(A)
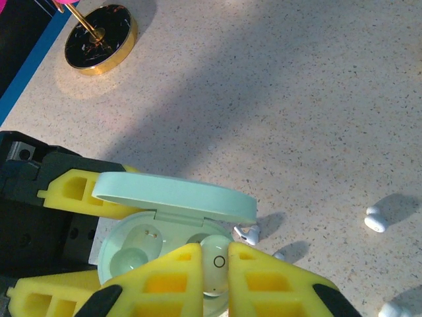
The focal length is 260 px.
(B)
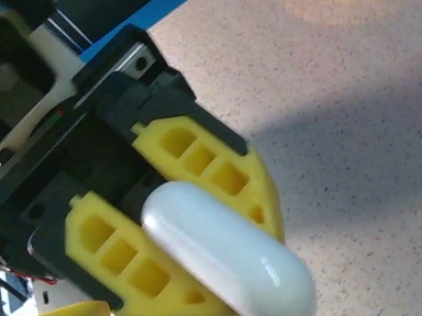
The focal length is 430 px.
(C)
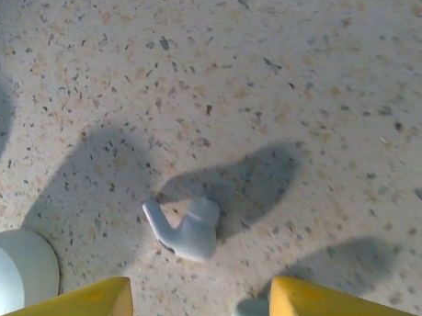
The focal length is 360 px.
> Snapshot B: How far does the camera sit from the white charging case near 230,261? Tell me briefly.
Approximately 113mm.
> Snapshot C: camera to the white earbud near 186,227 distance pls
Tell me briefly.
Close to 122mm.
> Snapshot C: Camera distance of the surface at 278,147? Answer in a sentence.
It's 121mm away.
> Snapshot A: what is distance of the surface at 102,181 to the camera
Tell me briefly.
Roughly 85mm.
